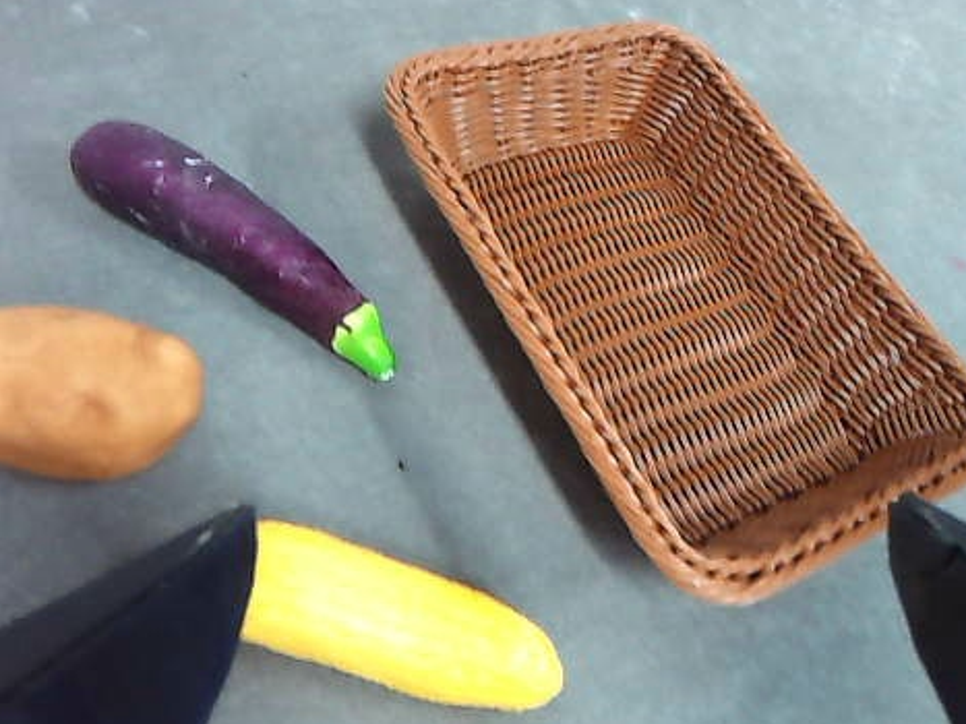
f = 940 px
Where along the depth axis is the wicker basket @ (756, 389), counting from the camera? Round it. 18 in
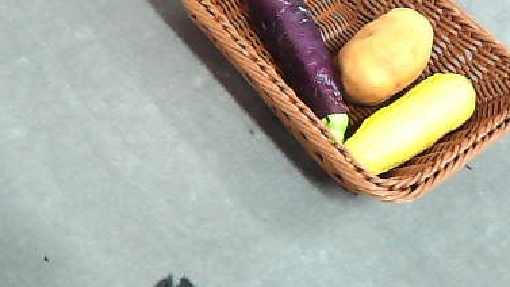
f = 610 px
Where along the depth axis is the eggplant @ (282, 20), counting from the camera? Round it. 20 in
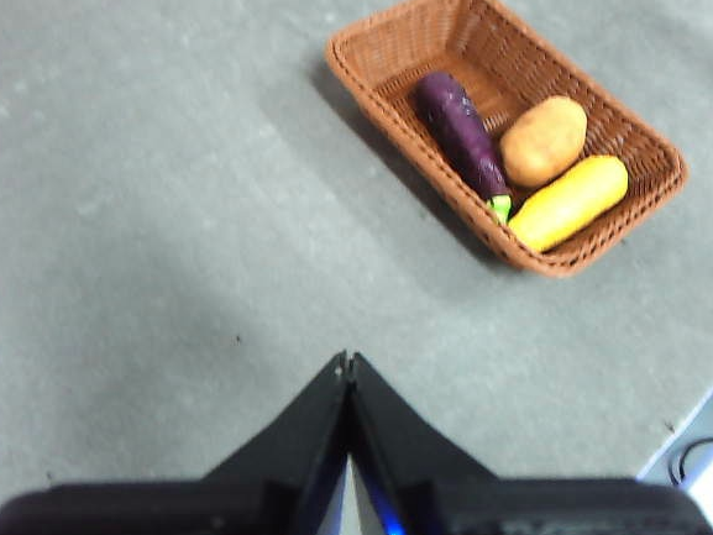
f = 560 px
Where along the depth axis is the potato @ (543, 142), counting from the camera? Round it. 18 in
